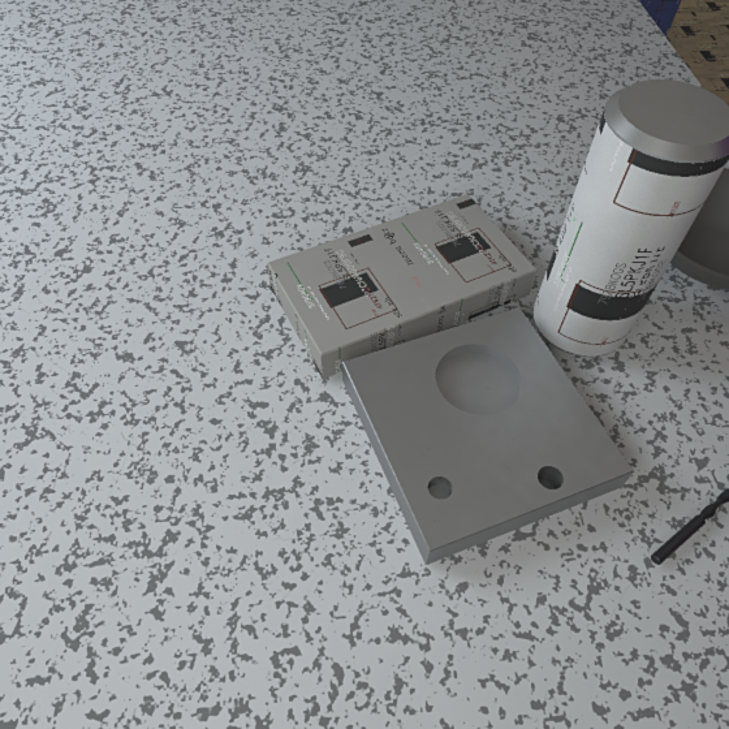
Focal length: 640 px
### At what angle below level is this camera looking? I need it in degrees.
55°

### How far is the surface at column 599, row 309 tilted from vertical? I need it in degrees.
0°

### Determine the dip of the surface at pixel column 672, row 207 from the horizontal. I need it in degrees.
90°

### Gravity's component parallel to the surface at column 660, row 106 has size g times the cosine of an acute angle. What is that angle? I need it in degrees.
90°

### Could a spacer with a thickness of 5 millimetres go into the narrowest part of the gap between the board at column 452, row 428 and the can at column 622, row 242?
yes

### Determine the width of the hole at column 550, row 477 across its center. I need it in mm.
12 millimetres

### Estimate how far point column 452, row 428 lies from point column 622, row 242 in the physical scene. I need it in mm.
112 millimetres

